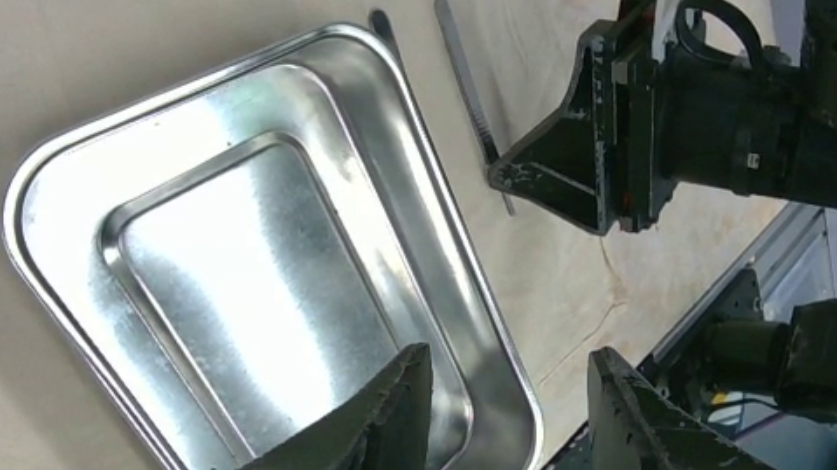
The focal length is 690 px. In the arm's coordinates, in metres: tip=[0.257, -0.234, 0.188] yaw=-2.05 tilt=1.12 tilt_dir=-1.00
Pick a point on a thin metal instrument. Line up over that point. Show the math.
Thin metal instrument: at (446, 18)
Going straight down, the gripper lands at: (204, 331)
Offset right in the image ~ 0.121 m
Offset up in the image ~ 0.160 m
Image right, in the arm's axes = (cos(yaw), sin(yaw)) = (cos(-2.05), sin(-2.05)) = (-0.461, -0.887)
Image up, in the arm's axes = (-sin(yaw), cos(yaw)) = (0.887, -0.461)
Move = offset right * image right + offset up * image up = 0.121 * (-0.461, -0.887) + 0.160 * (0.887, -0.461) = (0.086, -0.181) m
Goal = tip + move = (0.257, -0.234) + (0.086, -0.181) = (0.343, -0.415) m
Length of the move = sqrt(0.086**2 + (-0.181)**2) = 0.200 m
Lined up to begin with (within 0.02 m)? 0.200 >= 0.02, so no
